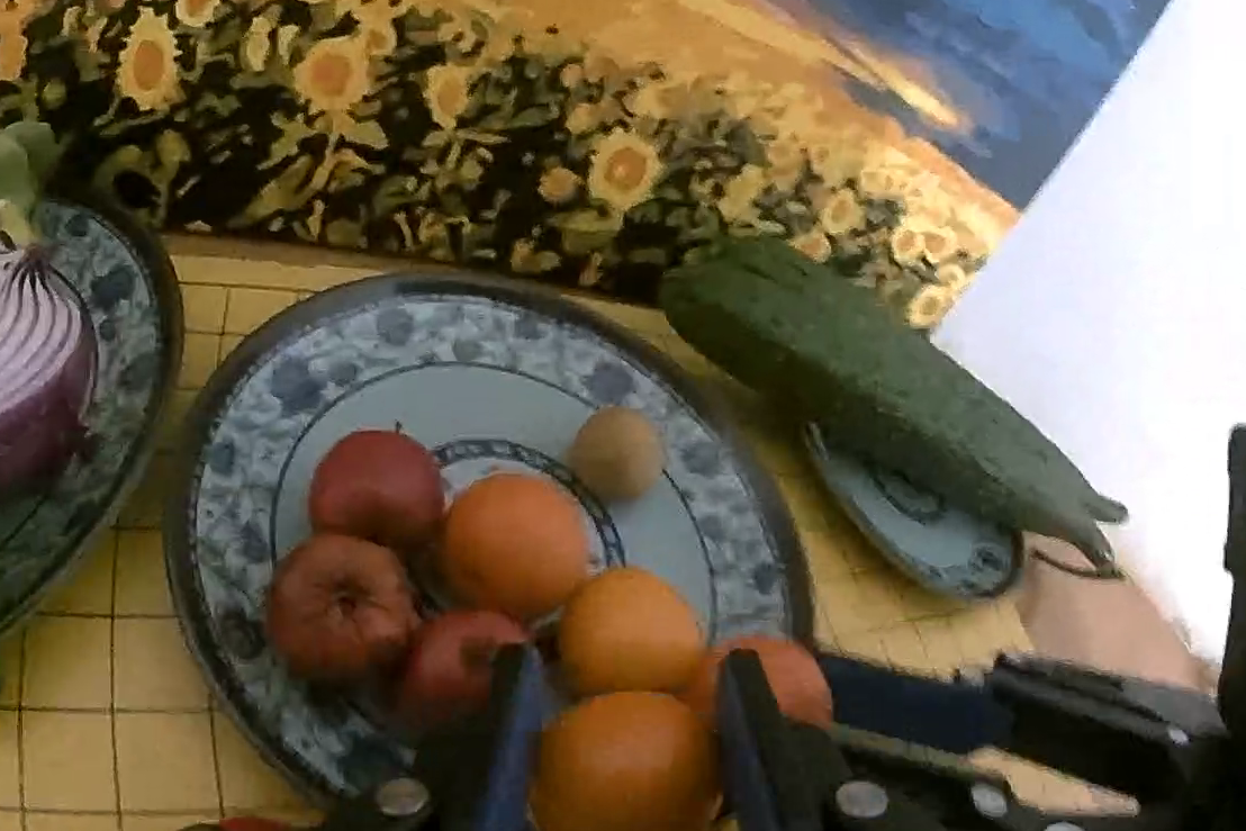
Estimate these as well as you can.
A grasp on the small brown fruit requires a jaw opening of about 2.7 cm.
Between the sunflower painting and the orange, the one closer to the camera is the orange.
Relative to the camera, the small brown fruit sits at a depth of 19.3 cm.
